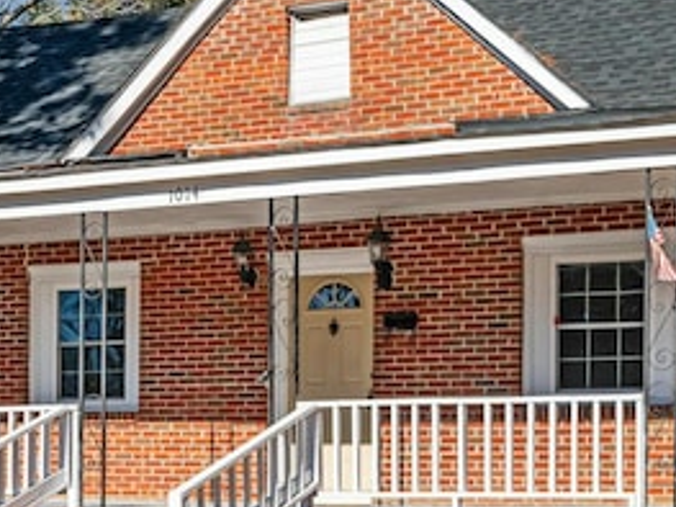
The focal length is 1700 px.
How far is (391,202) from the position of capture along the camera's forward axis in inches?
614

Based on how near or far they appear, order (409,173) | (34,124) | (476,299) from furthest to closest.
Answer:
(34,124), (476,299), (409,173)

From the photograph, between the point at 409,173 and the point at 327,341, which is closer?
the point at 409,173

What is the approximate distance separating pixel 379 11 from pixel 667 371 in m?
4.50

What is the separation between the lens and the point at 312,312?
1665cm

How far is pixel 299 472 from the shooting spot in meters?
13.3

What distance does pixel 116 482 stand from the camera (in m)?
17.3

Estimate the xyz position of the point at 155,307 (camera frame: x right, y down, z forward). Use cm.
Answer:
(-185, 55, 1729)

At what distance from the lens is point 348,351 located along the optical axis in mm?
16433

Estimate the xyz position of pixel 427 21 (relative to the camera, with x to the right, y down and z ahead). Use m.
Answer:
(0.85, -2.19, 16.19)

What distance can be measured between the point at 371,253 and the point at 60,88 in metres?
5.73

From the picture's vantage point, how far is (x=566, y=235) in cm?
1527

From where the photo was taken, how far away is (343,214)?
16235 mm

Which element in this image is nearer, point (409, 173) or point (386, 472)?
point (409, 173)

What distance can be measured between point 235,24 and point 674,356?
5580mm

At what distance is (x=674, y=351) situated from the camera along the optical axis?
48.1 feet

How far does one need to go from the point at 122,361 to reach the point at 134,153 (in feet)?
7.10

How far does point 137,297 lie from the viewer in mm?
17415

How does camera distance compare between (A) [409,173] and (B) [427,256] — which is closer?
(A) [409,173]

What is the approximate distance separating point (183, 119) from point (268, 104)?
92cm

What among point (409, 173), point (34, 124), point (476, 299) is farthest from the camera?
point (34, 124)

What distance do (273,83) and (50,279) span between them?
10.7ft

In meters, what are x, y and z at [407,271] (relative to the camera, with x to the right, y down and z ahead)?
(0.65, 0.17, 16.04)
